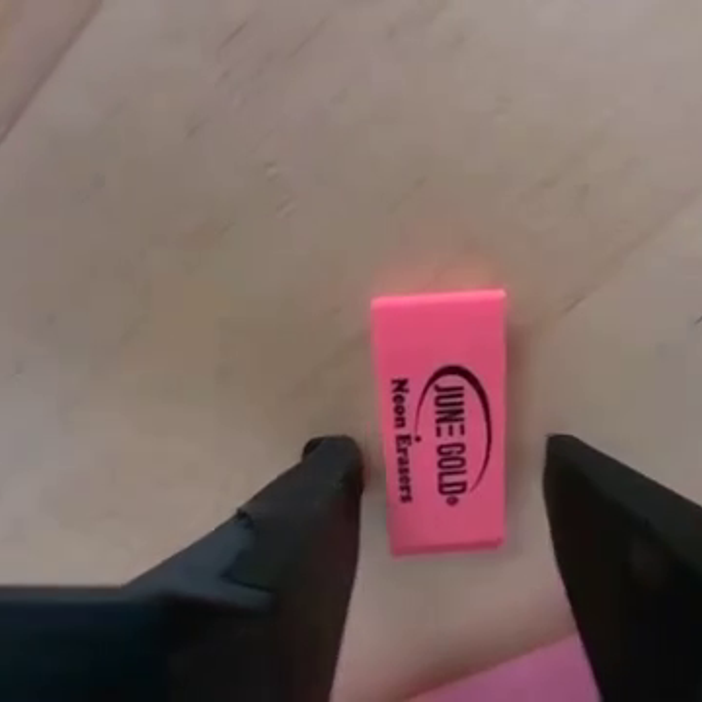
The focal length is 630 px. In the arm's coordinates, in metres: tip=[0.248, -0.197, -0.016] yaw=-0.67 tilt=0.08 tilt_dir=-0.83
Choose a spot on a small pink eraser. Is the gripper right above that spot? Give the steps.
Small pink eraser: pixel (437, 332)
Spot straight below the gripper: (464, 466)
Error right in the image ≈ -0.005 m
Error up in the image ≈ 0.026 m
Image right, in the arm's axes = (cos(yaw), sin(yaw)) = (cos(-0.67), sin(-0.67)) = (0.784, -0.621)
Image up, in the arm's axes = (-sin(yaw), cos(yaw)) = (0.621, 0.784)
Move = error right × image right + error up × image up = -0.005 × (0.784, -0.621) + 0.026 × (0.621, 0.784) = (0.012, 0.023) m
Goal = tip + move = (0.248, -0.197) + (0.012, 0.023) = (0.260, -0.174) m
Length of the move = √(0.012² + 0.023²) = 0.026 m
Lined up (within 0.02 m)? 0.026 ≥ 0.02, so no
